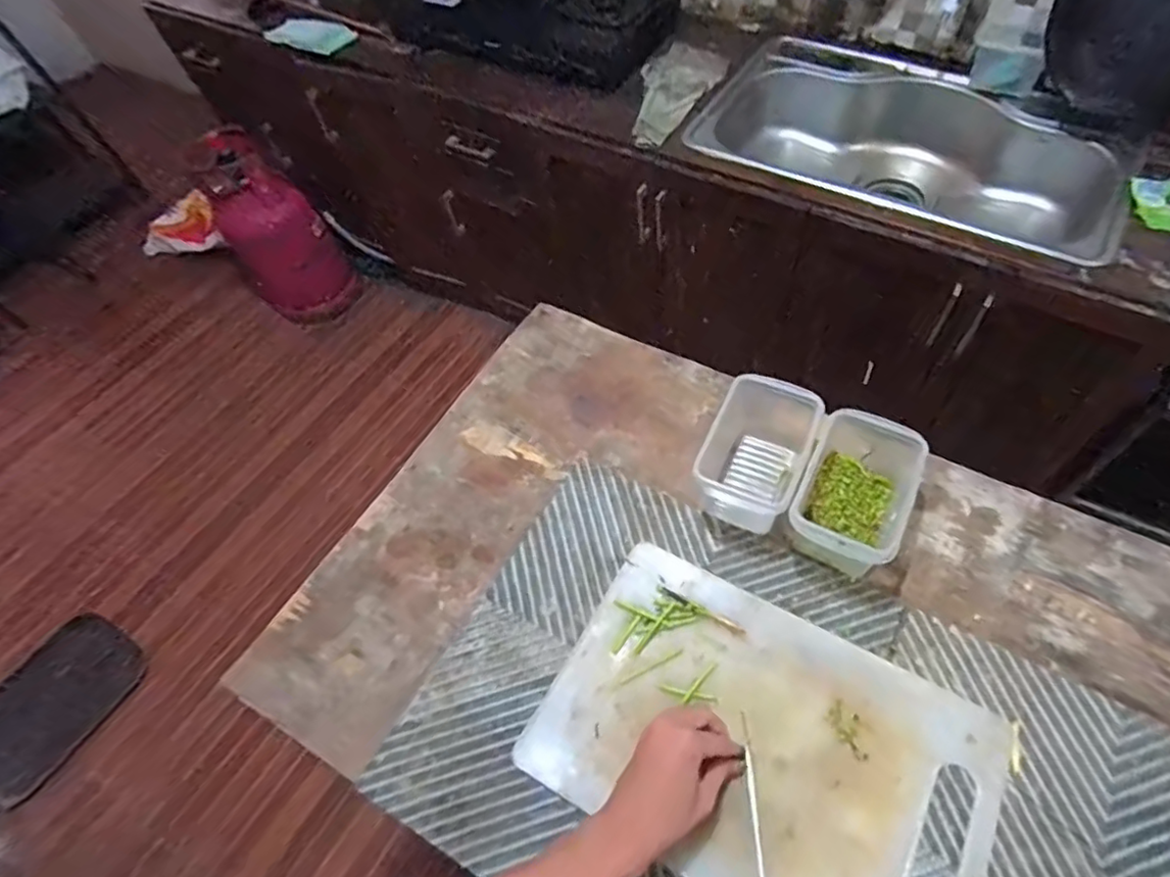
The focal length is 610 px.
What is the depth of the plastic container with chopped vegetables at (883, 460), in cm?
65.2
